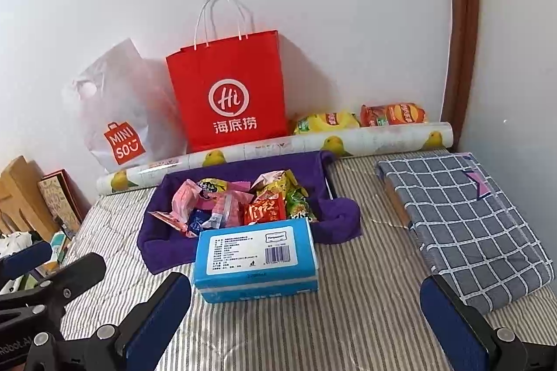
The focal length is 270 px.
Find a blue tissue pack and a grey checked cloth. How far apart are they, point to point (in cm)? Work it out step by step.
Blue tissue pack: pixel (258, 260), depth ≈ 31.8 cm
Grey checked cloth: pixel (474, 238), depth ≈ 35.8 cm
Difference in the image plane ≈ 32.1 cm
Depth difference = 35.8 − 31.8 = 4.0 cm
Straight-line distance = √(difference in the image plane² + depth difference²) = √(32.1² + 4.0²) = 32.3 cm
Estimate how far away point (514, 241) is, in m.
0.343
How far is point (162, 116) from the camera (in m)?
0.515
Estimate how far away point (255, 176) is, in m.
0.536
